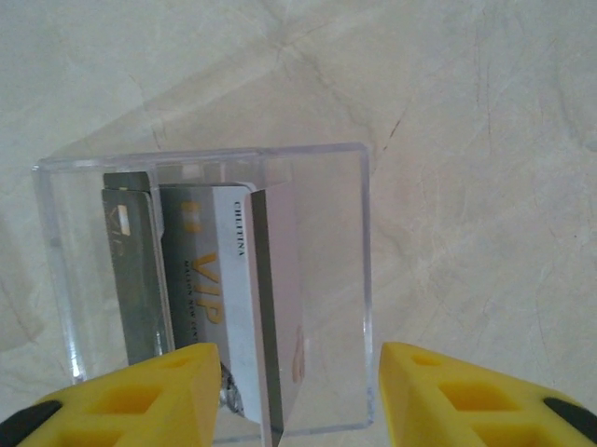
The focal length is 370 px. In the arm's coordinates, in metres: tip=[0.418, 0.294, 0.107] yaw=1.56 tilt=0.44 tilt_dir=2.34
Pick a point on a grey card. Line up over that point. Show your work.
Grey card: pixel (131, 279)
Where the gripper would land: (267, 313)
Offset right in the picture ~ -0.046 m
Offset up in the picture ~ 0.008 m
Picture right, in the arm's axes = (cos(yaw), sin(yaw)) = (cos(1.56), sin(1.56)) = (0.011, 1.000)
Picture up, in the arm's axes = (-sin(yaw), cos(yaw)) = (-1.000, 0.011)
Move = offset right * picture right + offset up * picture up = -0.046 * (0.011, 1.000) + 0.008 * (-1.000, 0.011) = (-0.009, -0.046) m
Goal = tip + move = (0.418, 0.294) + (-0.009, -0.046) = (0.409, 0.248) m
Length of the move = sqrt((-0.009)**2 + (-0.046)**2) = 0.047 m
Lined up to begin with (within 0.02 m)? 0.047 >= 0.02, so no
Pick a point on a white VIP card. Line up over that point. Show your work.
White VIP card: pixel (215, 279)
Where the gripper would land: (267, 313)
Offset right in the picture ~ -0.017 m
Offset up in the picture ~ 0.012 m
Picture right, in the arm's axes = (cos(yaw), sin(yaw)) = (cos(1.56), sin(1.56)) = (0.011, 1.000)
Picture up, in the arm's axes = (-sin(yaw), cos(yaw)) = (-1.000, 0.011)
Move = offset right * picture right + offset up * picture up = -0.017 * (0.011, 1.000) + 0.012 * (-1.000, 0.011) = (-0.012, -0.017) m
Goal = tip + move = (0.418, 0.294) + (-0.012, -0.017) = (0.406, 0.277) m
Length of the move = sqrt((-0.012)**2 + (-0.017)**2) = 0.021 m
Lined up to begin with (within 0.02 m)? 0.021 >= 0.02, so no
